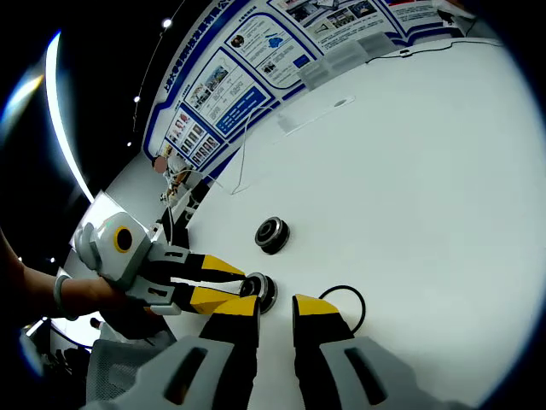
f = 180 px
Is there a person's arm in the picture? Yes, a person's arm comes in from the left side.
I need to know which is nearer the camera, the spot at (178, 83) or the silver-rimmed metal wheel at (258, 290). The silver-rimmed metal wheel at (258, 290)
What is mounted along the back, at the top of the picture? A display board with posters and photos
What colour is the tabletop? White
